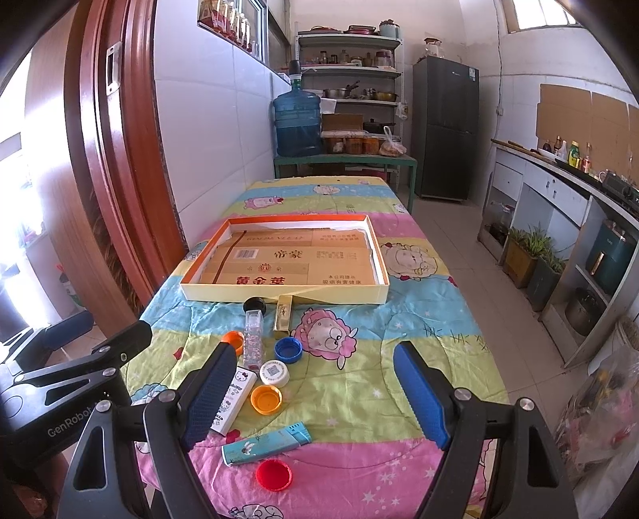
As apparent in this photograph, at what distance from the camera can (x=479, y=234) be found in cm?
150.3

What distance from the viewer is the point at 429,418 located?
72 mm

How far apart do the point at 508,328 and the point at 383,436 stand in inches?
43.50

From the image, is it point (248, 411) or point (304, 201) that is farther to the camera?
point (304, 201)

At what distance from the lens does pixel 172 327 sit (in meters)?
0.30

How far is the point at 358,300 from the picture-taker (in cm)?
32.6

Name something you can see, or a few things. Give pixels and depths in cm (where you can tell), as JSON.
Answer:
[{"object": "shallow box", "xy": [276, 292], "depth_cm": 32.3}, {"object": "table", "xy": [419, 331], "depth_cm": 28.6}, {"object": "clear vial", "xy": [255, 335]}]

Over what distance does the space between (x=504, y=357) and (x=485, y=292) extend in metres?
0.43

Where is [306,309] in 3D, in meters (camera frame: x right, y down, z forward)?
(-0.015, 0.041, 0.327)

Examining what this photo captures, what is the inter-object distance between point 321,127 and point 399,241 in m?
1.14

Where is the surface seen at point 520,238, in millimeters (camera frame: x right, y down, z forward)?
(1177, -234, 1046)

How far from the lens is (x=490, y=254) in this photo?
1389 mm

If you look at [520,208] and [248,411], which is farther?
[520,208]

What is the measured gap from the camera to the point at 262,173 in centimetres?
106.9

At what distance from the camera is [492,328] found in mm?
908

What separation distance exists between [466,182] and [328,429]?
2.64 metres

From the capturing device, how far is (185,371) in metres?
0.24

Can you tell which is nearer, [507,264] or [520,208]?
[520,208]
